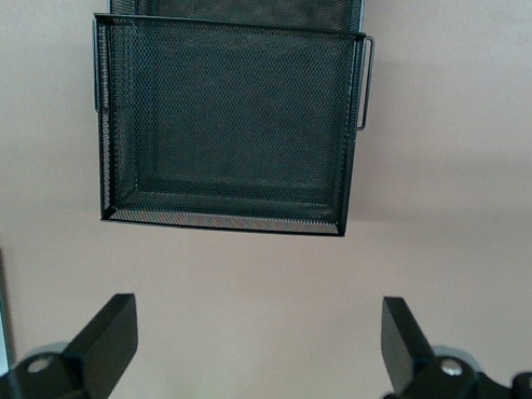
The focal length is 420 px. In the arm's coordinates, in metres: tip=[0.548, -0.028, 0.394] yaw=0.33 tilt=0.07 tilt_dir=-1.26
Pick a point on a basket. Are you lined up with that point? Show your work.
Basket: at (231, 47)
Spot straight below the gripper: (280, 145)
Offset right in the image ≈ -0.058 m
Offset up in the image ≈ 0.123 m
Image right, in the arm's axes = (cos(yaw), sin(yaw)) = (cos(0.33), sin(0.33)) = (0.946, 0.324)
Image up, in the arm's axes = (-sin(yaw), cos(yaw)) = (-0.324, 0.946)
Move = offset right * image right + offset up * image up = -0.058 * (0.946, 0.324) + 0.123 * (-0.324, 0.946) = (-0.095, 0.098) m
New position = tip + move = (0.548, -0.028) + (-0.095, 0.098) = (0.453, 0.070) m
Distance to move = sqrt((-0.095)^2 + 0.098^2) = 0.136 m
Lined up (within 0.02 m)? 0.136 >= 0.02, so no
